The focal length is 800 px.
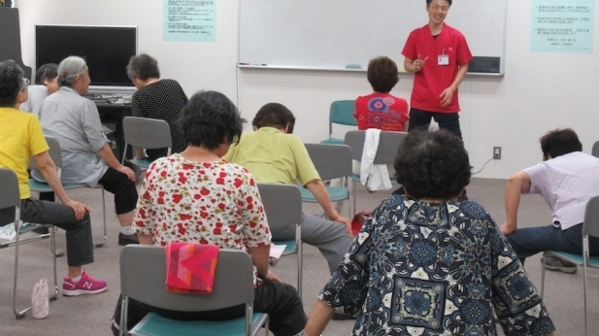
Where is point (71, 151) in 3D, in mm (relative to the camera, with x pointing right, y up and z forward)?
(-1324, 99, 4700)

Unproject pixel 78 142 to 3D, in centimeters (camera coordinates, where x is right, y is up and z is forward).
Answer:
(-129, 15, 471)

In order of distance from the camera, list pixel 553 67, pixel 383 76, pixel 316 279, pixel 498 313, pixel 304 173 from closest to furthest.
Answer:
pixel 498 313, pixel 304 173, pixel 316 279, pixel 383 76, pixel 553 67

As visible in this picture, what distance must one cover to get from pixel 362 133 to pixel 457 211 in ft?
10.7

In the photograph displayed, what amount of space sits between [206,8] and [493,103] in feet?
9.12

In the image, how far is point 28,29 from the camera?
804 centimetres

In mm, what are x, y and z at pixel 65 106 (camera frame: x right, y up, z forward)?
(-1351, 356, 4674)

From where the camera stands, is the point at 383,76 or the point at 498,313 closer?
the point at 498,313

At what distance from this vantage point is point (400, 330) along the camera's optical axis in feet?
6.13

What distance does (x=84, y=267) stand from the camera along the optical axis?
4698mm

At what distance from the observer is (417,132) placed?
2063 millimetres

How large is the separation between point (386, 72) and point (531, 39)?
2096 mm

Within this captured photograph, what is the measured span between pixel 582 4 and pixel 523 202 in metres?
1.77

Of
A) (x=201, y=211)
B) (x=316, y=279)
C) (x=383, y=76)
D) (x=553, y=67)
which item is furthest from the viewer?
(x=553, y=67)

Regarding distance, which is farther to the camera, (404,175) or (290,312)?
(290,312)

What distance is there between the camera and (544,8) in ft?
22.4

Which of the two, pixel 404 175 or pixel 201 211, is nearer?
pixel 404 175

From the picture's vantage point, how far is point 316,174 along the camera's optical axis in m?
3.68

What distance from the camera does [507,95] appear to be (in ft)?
23.1

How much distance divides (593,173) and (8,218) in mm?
2662

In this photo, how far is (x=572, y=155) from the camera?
11.5 feet

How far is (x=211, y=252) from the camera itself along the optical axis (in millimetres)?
2394

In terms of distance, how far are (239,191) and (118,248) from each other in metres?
2.78
